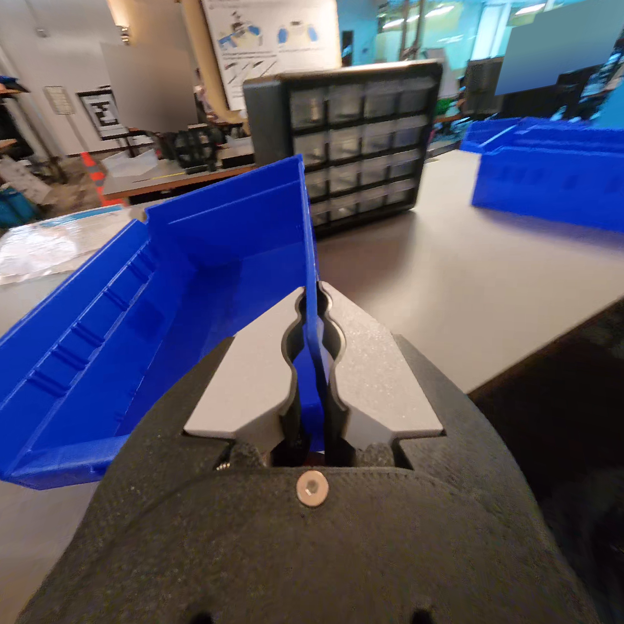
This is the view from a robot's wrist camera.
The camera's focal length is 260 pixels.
<question>If I'm looking through this camera, how far away is the grey table near (x=455, y=287)? I need it in mm. Leave out the unit.</question>
<answer>336</answer>
<question>Distance, the blue bin near (x=209, y=304) to point (x=542, y=264)? I need it in mm. Leave out the unit.</question>
<answer>442</answer>
<question>Would you say point (x=542, y=264) is behind point (x=422, y=326), depth-wise, from the camera's view?</question>
<answer>Yes</answer>
<question>Relative to the camera, is point (x=364, y=535) nearer than the blue bin near (x=209, y=304)?</question>
<answer>Yes</answer>
